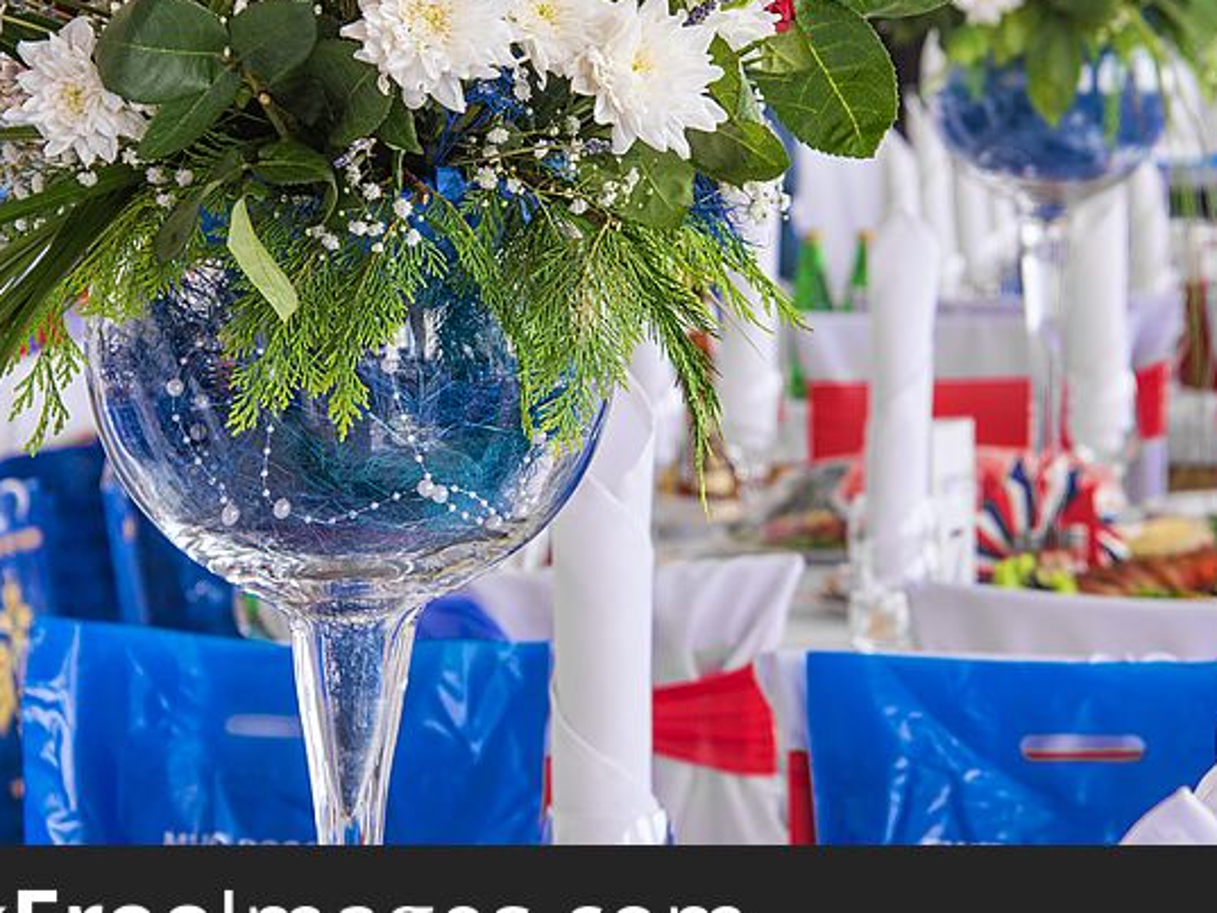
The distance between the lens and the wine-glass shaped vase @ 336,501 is 7.0 ft.
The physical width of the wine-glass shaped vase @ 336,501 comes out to 0.6 ft.
